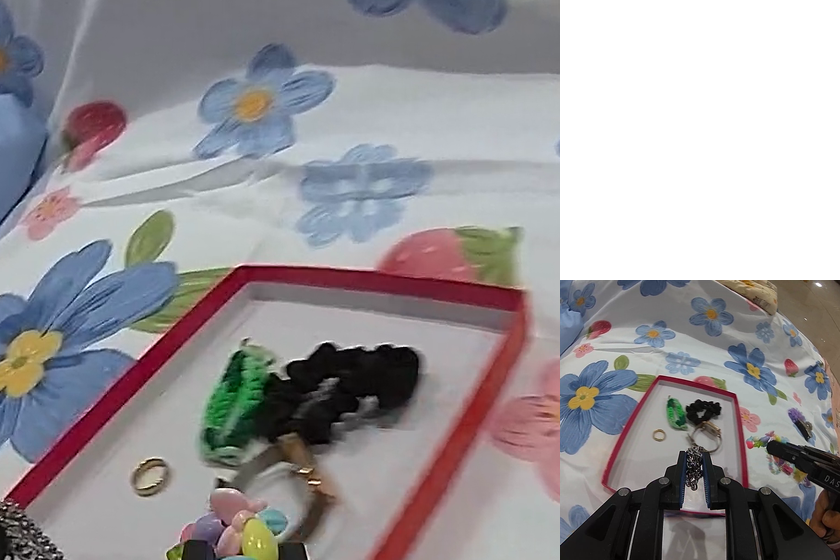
Question: Tell me the distance between the camera and the surface at (109, 501). Give it in centimetres.
Answer: The camera is 28.9 cm from the surface at (109, 501).

Question: Checking: how far is the red-rimmed tray at (428, 478) from my camera right now in centimetres?
Answer: I'd say 20.3 cm.

Question: What's the camera's distance to the surface at (257, 362) in centimetres?
Answer: The depth is 32.7 cm.

Question: Give an estimate of the distance between the surface at (241, 137) and the red-rimmed tray at (428, 478). Give it in centimetres.
Answer: About 39.9 cm, straight-line.

